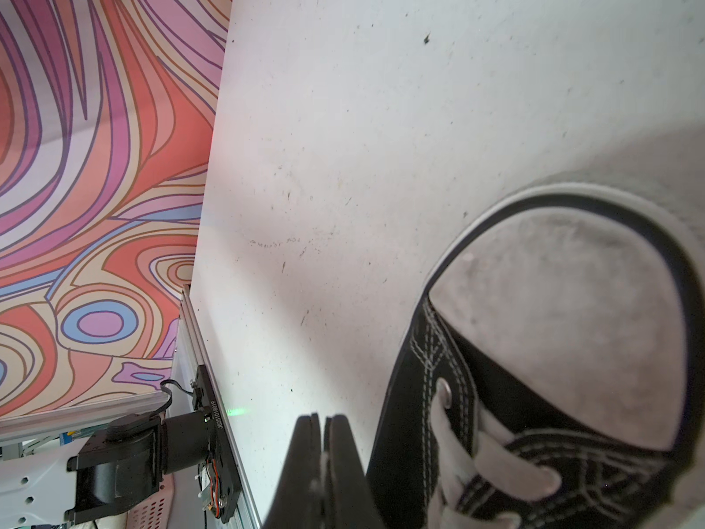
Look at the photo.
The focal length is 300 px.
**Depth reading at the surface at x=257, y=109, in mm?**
339

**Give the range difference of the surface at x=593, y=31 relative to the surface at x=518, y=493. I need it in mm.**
27

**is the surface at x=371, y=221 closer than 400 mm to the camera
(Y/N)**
Y

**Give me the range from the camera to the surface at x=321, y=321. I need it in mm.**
228

